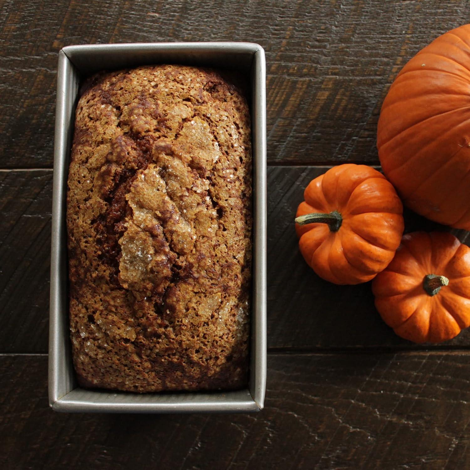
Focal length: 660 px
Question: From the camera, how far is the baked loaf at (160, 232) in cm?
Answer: 40 centimeters.

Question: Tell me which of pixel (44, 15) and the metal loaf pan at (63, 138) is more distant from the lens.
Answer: Pixel (44, 15).

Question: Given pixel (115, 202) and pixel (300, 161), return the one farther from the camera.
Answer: Pixel (300, 161).

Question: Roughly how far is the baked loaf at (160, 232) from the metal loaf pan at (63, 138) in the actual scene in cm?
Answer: 9 centimeters.

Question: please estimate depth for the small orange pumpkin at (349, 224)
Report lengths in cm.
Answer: 44 centimeters.

